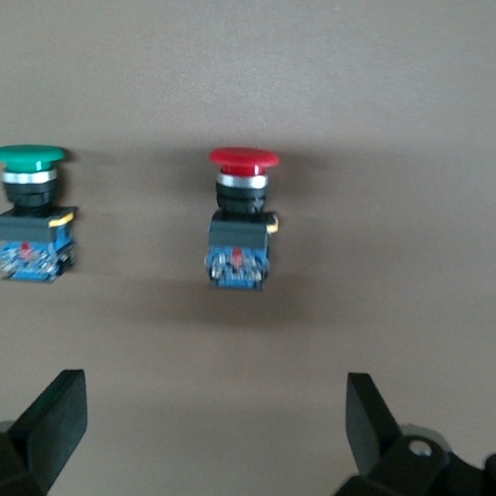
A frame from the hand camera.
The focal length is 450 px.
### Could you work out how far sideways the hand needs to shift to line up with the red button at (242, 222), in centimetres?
0.8 centimetres to the right.

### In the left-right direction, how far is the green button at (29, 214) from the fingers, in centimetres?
11.8 centimetres to the left.

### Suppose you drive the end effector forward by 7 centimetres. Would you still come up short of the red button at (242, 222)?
Yes.

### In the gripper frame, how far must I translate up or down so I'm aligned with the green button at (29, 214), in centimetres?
5.3 centimetres up.

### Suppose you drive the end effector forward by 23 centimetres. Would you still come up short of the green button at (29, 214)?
No.

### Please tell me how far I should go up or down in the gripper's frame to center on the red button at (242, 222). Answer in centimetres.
4.9 centimetres up.

